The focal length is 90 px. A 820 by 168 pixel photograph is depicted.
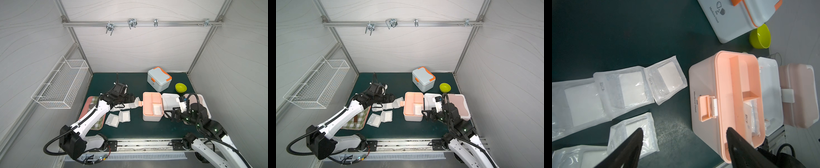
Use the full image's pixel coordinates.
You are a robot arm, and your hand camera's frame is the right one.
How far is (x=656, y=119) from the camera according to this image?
256 mm

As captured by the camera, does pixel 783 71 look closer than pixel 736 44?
Yes

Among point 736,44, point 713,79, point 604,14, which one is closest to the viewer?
point 713,79

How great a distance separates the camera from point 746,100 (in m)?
0.233

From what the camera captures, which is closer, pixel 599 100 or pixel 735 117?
pixel 599 100

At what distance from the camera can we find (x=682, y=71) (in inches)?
11.59

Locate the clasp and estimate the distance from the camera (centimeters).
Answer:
(707, 108), 19.1 centimeters

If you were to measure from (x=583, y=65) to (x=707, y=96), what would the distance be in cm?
26.7

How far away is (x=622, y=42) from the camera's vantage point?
0.232 meters

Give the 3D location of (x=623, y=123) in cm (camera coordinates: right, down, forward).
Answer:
(-14.4, 9.2, 22.1)

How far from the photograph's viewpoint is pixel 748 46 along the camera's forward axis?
1.521 ft

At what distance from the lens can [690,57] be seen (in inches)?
12.42

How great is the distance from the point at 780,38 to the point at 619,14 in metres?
0.766

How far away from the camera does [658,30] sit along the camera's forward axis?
0.273 m

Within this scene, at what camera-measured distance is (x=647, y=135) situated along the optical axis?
239 millimetres

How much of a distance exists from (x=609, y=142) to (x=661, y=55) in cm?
22.0

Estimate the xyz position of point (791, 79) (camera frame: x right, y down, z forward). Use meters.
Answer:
(0.376, -0.008, 0.330)

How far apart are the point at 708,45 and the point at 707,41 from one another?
14mm
